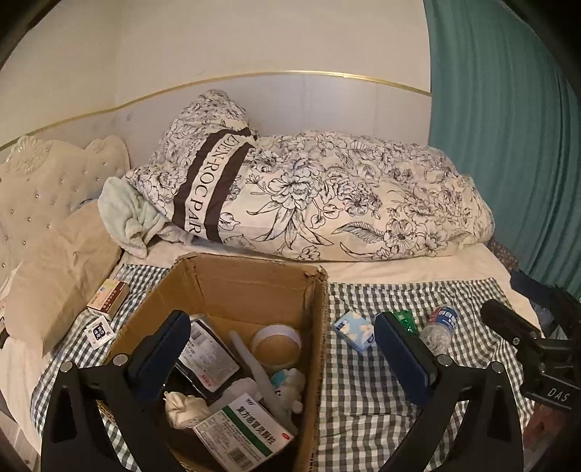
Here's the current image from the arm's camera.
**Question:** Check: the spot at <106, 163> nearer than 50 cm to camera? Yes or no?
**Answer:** No.

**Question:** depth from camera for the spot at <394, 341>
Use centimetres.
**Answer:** 8.5 cm.

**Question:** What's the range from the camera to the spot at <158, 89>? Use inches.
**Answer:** 39.1 in.

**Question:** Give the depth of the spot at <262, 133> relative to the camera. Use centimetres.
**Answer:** 111.0 cm.

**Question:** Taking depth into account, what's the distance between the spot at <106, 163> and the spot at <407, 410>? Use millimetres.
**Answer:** 1763 mm.

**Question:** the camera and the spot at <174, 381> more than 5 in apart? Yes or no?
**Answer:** Yes.

